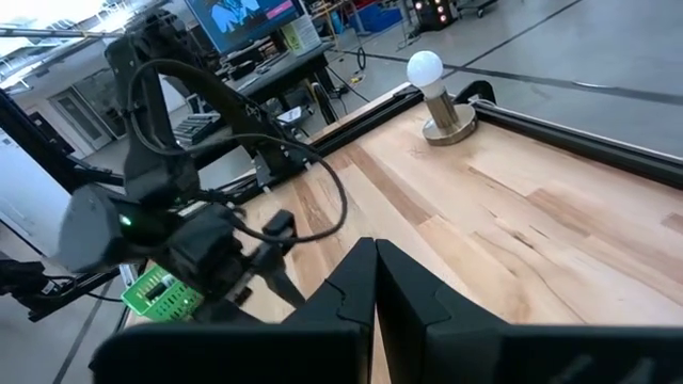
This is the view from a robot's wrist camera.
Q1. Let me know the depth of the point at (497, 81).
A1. 2.734 metres

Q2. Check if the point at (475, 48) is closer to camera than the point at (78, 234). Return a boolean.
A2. False

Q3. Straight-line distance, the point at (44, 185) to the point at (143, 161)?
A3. 4.151 metres

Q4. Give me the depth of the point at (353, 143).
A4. 0.787 metres

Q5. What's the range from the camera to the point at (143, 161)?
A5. 0.388 metres

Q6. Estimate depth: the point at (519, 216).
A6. 0.405 metres

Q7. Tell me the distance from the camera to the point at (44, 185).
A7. 3.460 metres

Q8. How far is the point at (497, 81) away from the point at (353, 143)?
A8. 2.421 metres

